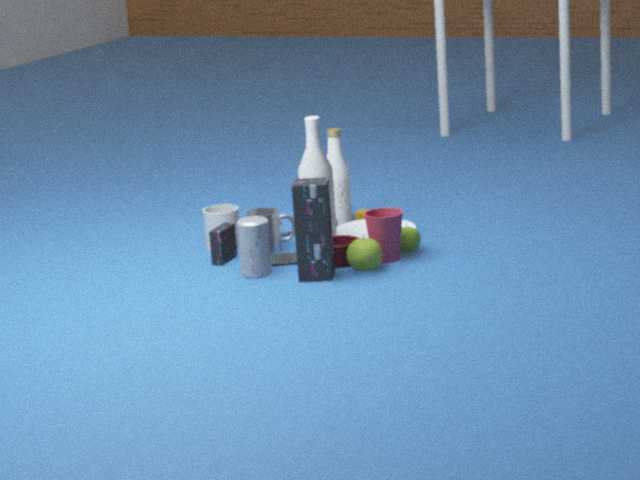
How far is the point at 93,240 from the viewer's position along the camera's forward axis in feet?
11.62

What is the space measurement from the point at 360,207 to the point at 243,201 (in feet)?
1.08

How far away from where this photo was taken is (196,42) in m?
6.82

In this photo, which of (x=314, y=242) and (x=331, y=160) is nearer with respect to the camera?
(x=314, y=242)

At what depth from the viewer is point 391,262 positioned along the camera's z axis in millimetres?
3191

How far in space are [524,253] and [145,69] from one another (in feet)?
10.62

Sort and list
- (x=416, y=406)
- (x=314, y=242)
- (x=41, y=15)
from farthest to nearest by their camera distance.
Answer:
(x=41, y=15) > (x=314, y=242) > (x=416, y=406)

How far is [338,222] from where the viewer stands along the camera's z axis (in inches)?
137.59

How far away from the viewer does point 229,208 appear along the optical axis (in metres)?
3.41

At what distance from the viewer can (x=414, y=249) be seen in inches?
128.06

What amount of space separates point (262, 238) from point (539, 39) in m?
3.33

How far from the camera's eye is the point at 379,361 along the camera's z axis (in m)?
2.61

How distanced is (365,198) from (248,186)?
1.237 ft

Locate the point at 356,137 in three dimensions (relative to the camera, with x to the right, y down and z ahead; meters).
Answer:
(0.111, -0.311, 4.499)

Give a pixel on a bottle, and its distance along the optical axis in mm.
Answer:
(339, 177), 3466 mm

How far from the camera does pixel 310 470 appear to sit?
2.19 m

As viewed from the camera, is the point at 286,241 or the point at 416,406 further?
the point at 286,241

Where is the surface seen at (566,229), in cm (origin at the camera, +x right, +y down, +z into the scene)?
(55.8, -2.4, 335.3)
